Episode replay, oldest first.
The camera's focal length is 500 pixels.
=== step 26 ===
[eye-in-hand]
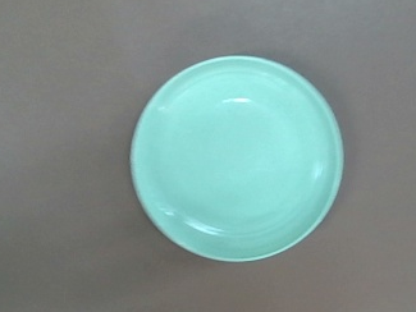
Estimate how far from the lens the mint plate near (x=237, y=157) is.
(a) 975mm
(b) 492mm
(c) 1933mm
(b)
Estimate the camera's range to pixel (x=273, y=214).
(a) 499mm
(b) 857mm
(a)
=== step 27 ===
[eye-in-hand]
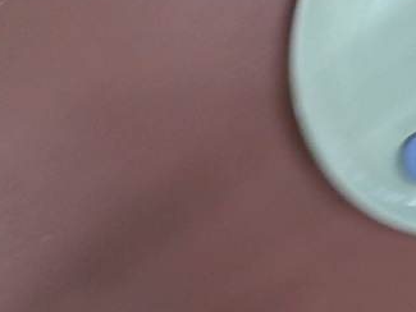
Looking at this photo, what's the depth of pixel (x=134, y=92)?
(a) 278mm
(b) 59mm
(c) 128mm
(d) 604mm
(a)
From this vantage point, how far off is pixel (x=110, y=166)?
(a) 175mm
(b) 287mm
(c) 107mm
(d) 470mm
(b)
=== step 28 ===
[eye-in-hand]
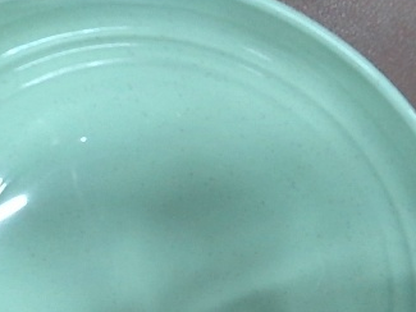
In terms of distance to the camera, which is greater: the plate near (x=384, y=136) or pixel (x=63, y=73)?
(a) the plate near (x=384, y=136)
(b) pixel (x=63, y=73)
(b)
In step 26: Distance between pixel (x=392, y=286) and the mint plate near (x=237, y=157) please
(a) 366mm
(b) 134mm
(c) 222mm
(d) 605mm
(c)
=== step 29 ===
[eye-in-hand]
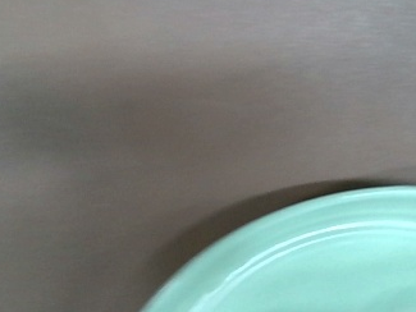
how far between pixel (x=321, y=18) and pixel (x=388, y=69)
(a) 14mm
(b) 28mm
(b)
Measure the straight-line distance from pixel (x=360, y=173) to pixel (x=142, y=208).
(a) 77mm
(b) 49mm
(a)
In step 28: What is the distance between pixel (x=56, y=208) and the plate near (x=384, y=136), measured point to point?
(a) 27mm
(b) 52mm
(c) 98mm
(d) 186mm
(c)
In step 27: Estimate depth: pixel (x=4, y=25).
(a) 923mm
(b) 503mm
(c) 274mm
(c)
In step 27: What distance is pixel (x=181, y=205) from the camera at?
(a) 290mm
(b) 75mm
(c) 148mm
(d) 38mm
(a)
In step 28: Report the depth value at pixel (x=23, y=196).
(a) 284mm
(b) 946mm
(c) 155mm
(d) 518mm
(c)
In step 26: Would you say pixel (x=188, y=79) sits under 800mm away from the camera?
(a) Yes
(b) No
(a)
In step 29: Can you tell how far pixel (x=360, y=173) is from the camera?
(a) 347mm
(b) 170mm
(b)
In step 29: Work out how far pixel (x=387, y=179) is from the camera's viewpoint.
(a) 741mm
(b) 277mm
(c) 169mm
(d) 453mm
(c)
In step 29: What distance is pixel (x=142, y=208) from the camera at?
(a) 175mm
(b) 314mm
(a)
